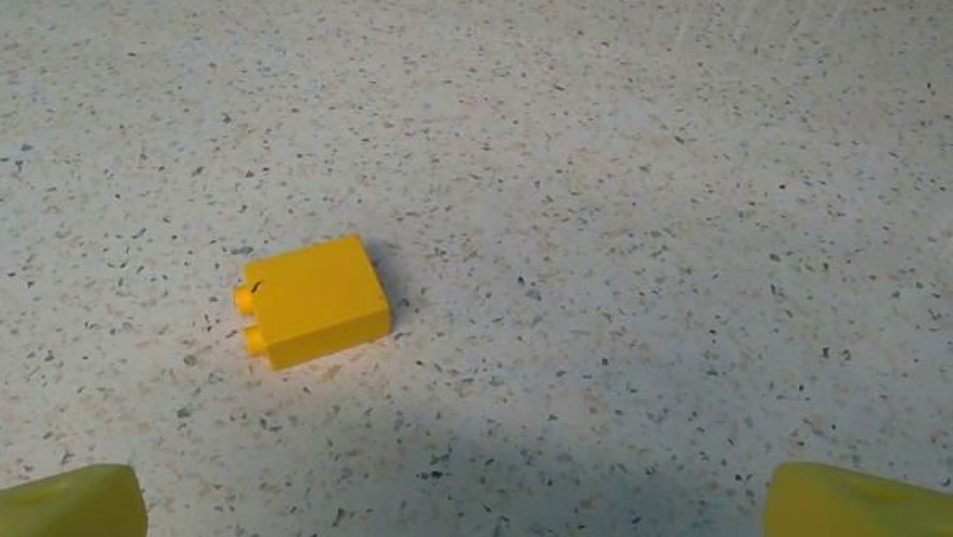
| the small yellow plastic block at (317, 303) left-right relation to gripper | left |
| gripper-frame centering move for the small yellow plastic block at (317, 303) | 1.5 inches left / 0.8 inches down |
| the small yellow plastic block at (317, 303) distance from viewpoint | 7.4 inches |
